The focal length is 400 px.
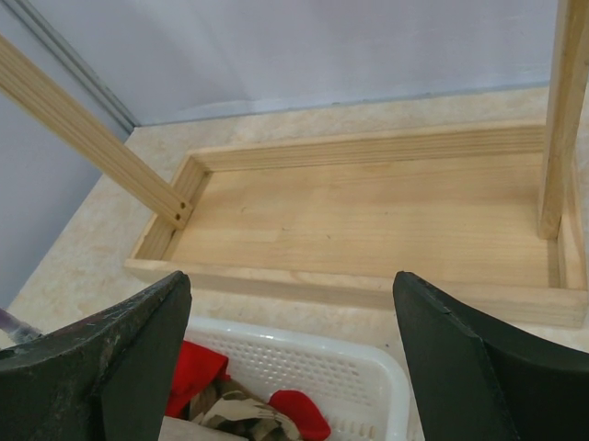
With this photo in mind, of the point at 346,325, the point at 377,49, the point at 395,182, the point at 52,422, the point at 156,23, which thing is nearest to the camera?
the point at 52,422

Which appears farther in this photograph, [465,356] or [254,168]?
[254,168]

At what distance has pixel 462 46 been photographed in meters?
0.571

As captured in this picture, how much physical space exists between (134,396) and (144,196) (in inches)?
20.88

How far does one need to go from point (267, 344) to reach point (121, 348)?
288 millimetres

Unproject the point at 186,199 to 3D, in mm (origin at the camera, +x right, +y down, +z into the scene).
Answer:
(-177, -34, 659)

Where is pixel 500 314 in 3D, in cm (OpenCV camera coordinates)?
(19.7, 9.0, 37.3)

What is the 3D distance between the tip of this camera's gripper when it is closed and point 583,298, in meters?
0.301

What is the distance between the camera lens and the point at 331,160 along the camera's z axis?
0.596 m

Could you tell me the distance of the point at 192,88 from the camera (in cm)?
83.1

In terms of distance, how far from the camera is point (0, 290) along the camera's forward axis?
0.763 meters

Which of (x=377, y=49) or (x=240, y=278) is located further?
(x=377, y=49)

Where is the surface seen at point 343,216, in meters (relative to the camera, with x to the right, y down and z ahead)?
(0.067, -0.006, 0.538)

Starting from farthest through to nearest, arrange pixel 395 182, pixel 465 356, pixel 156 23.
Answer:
pixel 156 23
pixel 395 182
pixel 465 356

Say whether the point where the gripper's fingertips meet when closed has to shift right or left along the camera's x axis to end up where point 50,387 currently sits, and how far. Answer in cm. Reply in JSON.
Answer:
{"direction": "left", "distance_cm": 4.0}

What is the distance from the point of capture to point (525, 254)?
411 mm

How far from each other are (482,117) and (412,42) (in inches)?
6.14

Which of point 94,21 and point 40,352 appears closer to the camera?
point 40,352

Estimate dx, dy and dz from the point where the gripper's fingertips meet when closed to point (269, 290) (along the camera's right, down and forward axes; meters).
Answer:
(-0.031, 0.066, 0.345)

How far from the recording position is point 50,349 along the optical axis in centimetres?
7.7

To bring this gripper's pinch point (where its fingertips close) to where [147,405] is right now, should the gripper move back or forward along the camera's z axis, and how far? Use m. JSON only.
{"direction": "back", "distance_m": 0.042}

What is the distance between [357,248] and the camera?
0.500m

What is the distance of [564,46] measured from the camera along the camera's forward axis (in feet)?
0.769

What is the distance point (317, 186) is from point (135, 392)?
1.660 feet

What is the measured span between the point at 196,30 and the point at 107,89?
0.329m

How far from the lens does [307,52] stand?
668 millimetres

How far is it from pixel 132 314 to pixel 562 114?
0.304m
